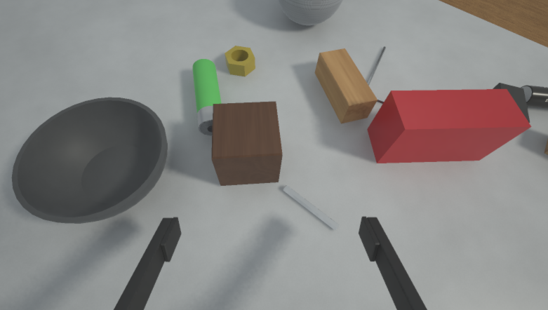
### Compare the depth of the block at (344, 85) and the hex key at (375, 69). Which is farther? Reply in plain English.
That would be the hex key.

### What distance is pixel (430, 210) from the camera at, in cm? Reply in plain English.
Depth: 19.3 cm.

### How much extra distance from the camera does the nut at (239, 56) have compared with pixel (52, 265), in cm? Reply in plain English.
The nut at (239, 56) sits 9.5 cm further back.

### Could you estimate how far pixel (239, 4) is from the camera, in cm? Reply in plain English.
It's about 31.0 cm away.

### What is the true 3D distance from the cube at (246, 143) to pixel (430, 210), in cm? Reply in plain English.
Roughly 14.4 cm in a straight line.

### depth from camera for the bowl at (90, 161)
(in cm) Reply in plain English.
Around 19.5 cm.

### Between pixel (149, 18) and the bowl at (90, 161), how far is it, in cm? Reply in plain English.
It comes to 18.5 cm.

